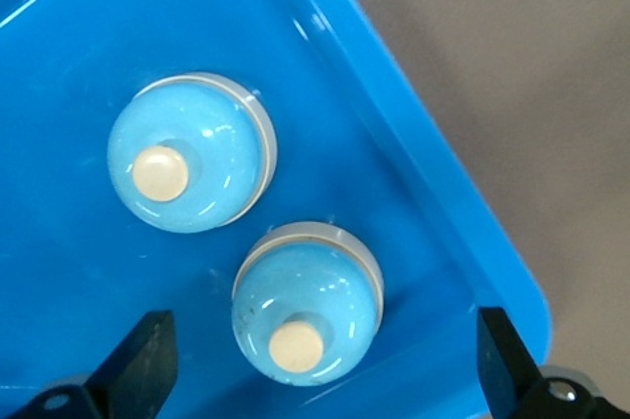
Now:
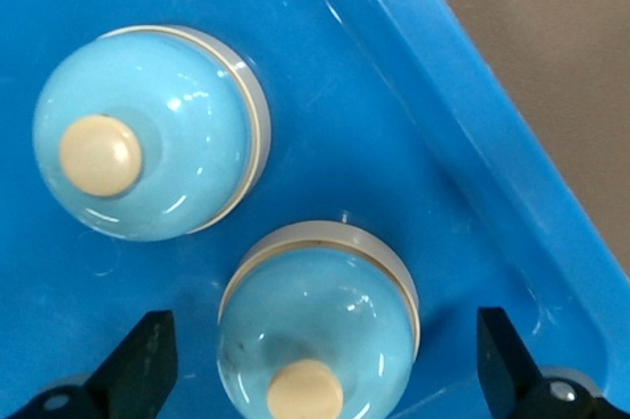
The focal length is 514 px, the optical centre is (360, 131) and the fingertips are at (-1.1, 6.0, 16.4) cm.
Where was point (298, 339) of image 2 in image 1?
[292, 307]
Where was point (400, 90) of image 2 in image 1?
[373, 126]
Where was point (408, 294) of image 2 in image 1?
[374, 278]
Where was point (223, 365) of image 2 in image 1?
[237, 325]
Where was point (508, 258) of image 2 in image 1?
[451, 255]
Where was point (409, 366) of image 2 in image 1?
[373, 331]
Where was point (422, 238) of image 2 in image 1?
[387, 237]
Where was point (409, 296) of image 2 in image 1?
[375, 279]
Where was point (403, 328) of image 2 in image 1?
[369, 303]
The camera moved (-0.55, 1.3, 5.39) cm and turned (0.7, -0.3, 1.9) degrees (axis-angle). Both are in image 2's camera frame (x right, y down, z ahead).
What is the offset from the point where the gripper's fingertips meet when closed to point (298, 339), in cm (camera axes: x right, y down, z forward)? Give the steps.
Match in image 1: (292, 307)
Lens distortion: small
Corrected for the turn = (292, 307) rotated by (-0.7, 0.3, -1.9) degrees = (300, 316)
Shift in y = 316 - 339 = -23 px
Pixels from centre = 316 - 131 = 185 px
Depth = (focal length * move down - pixels from centre * move ahead) / shift = (514 * 1.3 - 185 * 5.39) / (-23) = (668.2 - 997.15) / (-23) = -328.95 / (-23) = 14.3 cm
Right of the camera = (x - centre x) * depth / focal length = (298 - 360) * 14.3 / 514 = -1.7 cm
Down from the camera = (y - centre y) * depth / focal length = (339 - 131) * 14.3 / 514 = 5.8 cm
Offset = (right, down, depth) - fingertips = (-1.7, 5.8, 14.3) - (-1.1, 6.0, 16.4) = (-0.6, -0.2, -2.1) cm
Between the fingers? yes
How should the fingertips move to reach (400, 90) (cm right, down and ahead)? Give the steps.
Match in image 1: (373, 126)
Lens distortion: small
Corrected for the turn = (373, 126) rotated by (-0.7, 0.3, -1.9) degrees = (376, 132)
Shift in y = 132 - 90 = 42 px
Pixels from centre = 132 - 131 = 1 px
Depth = (focal length * move down - pixels from centre * move ahead) / shift = (514 * 1.3 - 1 * 5.39) / 42 = (668.2 - 5.39) / 42 = 662.81 / 42 = 15.8 cm
Right of the camera = (x - centre x) * depth / focal length = (400 - 360) * 15.8 / 514 = 1.2 cm
Down from the camera = (y - centre y) * depth / focal length = (90 - 131) * 15.8 / 514 = -1.3 cm
Offset = (right, down, depth) - fingertips = (1.2, -1.3, 15.8) - (-1.1, 6.0, 16.4) = (2.3, -7.3, -0.6) cm
Between the fingers? no
